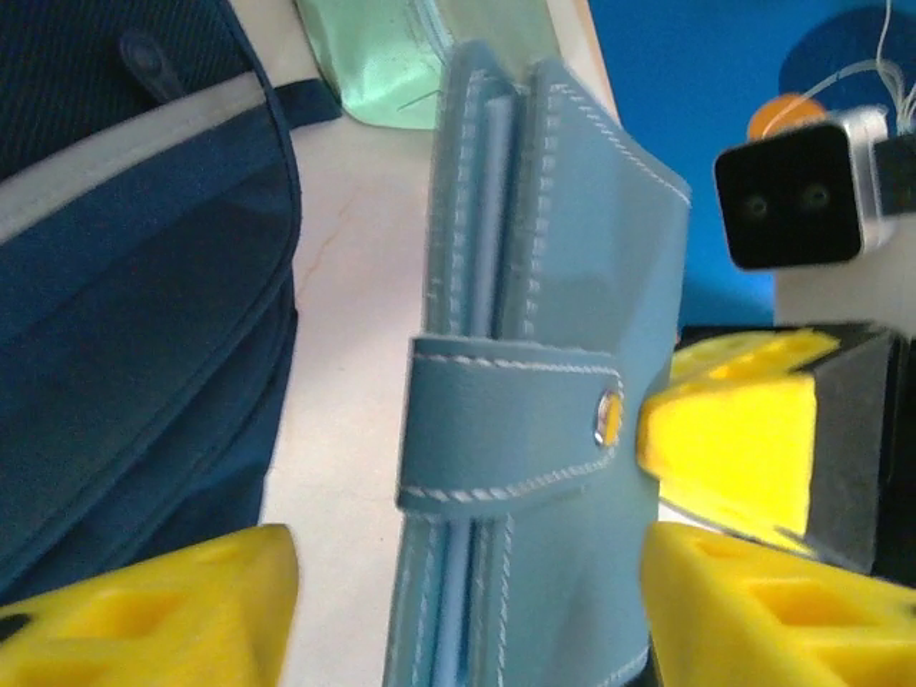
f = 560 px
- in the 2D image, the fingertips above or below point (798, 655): Above
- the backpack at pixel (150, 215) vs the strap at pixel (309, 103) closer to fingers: The backpack
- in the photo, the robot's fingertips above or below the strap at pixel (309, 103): Below
